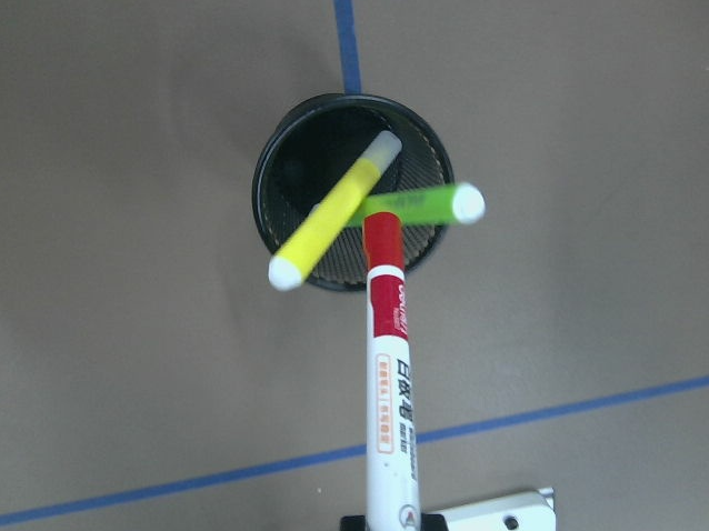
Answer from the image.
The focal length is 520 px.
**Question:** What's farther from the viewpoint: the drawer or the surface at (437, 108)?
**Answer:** not visible

**Question:** At which pixel can you see the yellow pen, and how far away, in centimeters?
**Answer:** (332, 222), 23.1 cm

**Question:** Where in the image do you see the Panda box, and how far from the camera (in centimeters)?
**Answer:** not visible

